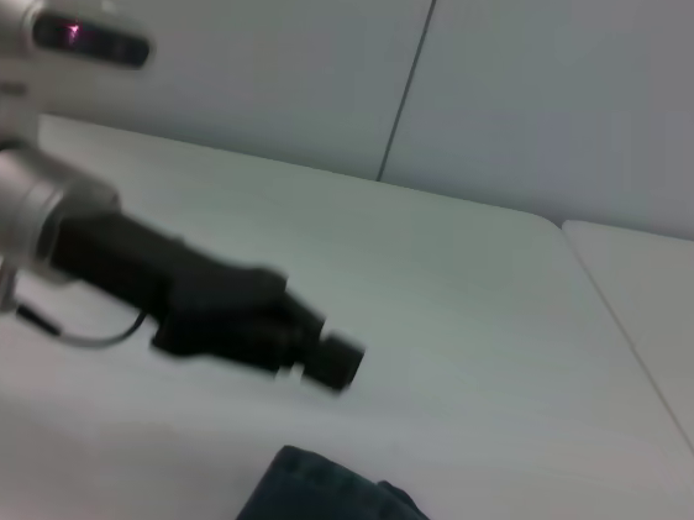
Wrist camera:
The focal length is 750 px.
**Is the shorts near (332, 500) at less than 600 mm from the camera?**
Yes

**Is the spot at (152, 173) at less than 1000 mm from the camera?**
Yes

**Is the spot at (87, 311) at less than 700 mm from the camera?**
Yes

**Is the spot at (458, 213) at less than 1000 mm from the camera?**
Yes

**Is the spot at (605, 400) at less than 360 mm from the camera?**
No

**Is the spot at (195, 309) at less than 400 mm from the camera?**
Yes

